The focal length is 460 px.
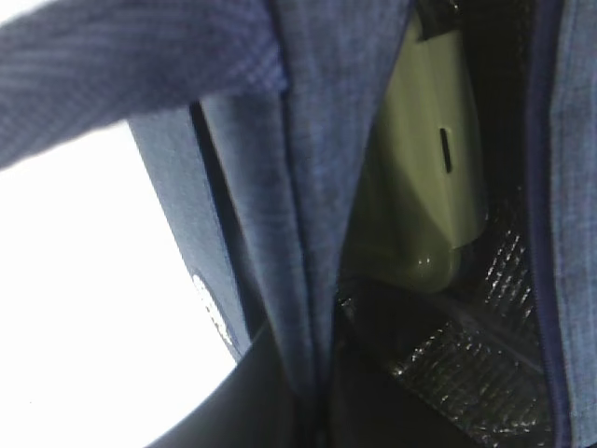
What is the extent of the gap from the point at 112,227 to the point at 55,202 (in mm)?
30

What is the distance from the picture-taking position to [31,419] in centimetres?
26.5

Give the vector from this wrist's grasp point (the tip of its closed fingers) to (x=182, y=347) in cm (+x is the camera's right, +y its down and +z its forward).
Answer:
(-7.4, 5.0, 16.3)

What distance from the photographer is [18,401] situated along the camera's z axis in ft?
0.851

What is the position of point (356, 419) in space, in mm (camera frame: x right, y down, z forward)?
(8, 31, 68)

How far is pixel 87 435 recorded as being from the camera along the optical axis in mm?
278

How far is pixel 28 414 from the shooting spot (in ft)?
0.864

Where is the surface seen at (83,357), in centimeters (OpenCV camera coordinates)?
(-12.3, 8.5, 26.5)

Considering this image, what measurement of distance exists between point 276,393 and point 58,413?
0.253m

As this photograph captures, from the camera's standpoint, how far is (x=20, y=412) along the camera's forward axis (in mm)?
262

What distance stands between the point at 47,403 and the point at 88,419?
0.026 metres

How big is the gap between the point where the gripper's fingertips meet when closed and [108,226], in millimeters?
169

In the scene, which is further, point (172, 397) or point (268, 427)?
point (172, 397)

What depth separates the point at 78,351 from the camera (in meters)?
0.263

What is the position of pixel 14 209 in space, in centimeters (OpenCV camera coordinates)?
(-14.3, 0.0, 23.3)

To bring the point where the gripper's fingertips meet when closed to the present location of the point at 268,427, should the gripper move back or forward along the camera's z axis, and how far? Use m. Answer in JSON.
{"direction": "back", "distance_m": 0.055}

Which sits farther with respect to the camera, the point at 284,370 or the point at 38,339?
the point at 38,339

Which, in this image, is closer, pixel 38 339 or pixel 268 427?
pixel 268 427

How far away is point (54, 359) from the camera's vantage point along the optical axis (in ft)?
0.852

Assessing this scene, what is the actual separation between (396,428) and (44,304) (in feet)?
0.788

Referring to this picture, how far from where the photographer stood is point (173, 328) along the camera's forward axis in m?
0.278

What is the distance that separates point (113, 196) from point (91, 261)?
0.038m

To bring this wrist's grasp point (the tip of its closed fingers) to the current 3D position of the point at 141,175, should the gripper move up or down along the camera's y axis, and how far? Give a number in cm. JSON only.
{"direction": "up", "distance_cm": 5.4}

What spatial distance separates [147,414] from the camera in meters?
0.288

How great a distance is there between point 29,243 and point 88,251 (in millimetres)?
28
